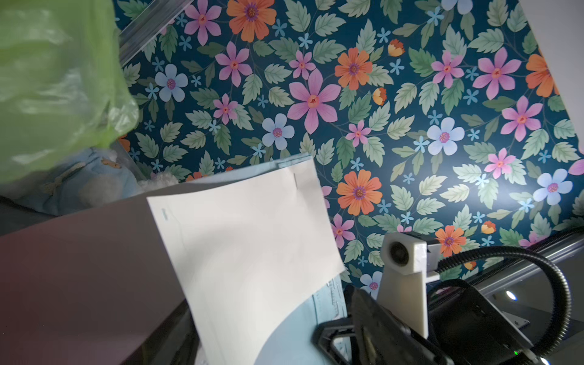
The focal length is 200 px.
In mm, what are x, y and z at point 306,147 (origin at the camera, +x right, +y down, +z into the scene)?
(65, -91, 550)

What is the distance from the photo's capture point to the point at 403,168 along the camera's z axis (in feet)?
1.787

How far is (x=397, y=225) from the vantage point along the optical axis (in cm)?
57.6

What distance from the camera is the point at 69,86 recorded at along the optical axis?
73 millimetres

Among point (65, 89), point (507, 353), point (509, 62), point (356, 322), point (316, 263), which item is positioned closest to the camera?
point (65, 89)

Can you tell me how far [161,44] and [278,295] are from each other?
64.1 centimetres

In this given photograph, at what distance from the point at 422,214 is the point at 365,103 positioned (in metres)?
0.326

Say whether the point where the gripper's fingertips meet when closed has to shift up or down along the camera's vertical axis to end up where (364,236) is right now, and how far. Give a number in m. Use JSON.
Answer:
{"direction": "down", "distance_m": 0.092}

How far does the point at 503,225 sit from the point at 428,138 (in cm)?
31.7

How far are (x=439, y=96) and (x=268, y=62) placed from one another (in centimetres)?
43.6

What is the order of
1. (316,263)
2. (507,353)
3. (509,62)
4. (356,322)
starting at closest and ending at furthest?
(356,322) → (316,263) → (507,353) → (509,62)

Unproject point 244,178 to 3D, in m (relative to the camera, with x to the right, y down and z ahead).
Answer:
(-0.022, -0.003, 0.119)

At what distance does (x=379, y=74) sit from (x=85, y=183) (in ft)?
2.013

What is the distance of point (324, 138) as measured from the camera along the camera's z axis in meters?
0.542

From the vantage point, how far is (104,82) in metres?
0.085

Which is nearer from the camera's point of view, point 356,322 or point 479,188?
point 356,322

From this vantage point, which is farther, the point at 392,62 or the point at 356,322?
the point at 392,62

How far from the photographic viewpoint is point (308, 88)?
52.1cm

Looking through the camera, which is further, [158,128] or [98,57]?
[158,128]

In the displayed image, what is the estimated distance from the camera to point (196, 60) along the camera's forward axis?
52.3cm

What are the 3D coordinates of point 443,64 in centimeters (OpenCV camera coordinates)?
(39.3, -27.0, 49.4)

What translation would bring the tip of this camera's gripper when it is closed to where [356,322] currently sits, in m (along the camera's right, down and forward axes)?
(0.034, 0.009, -0.002)

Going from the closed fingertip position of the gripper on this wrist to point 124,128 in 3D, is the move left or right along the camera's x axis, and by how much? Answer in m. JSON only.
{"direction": "left", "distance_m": 0.078}

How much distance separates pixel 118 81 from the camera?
9.3cm

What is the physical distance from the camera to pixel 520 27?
18.55 inches

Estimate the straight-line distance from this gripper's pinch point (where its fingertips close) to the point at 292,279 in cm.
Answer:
4.2

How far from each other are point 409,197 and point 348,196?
0.539 ft
